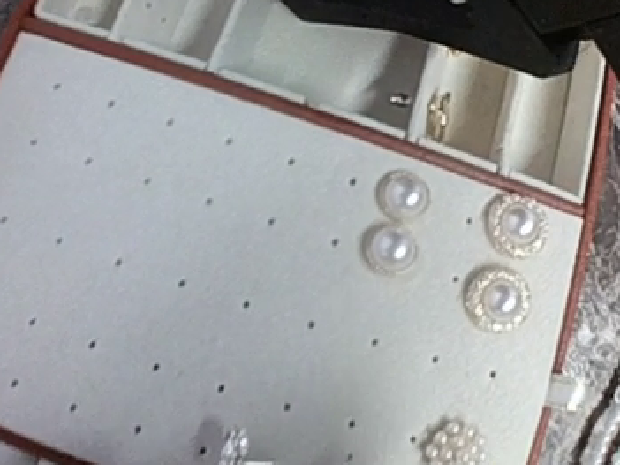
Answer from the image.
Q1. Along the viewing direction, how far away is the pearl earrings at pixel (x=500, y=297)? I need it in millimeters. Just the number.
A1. 133

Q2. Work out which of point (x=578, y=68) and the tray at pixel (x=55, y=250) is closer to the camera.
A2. tray at pixel (x=55, y=250)

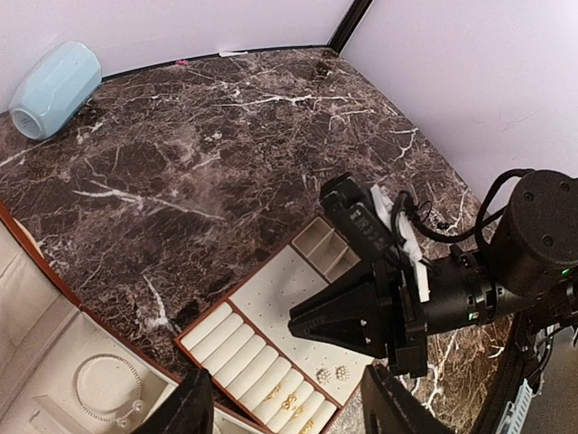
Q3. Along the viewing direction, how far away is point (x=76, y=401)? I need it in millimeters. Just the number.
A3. 182

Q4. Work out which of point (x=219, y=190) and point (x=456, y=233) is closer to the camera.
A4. point (x=219, y=190)

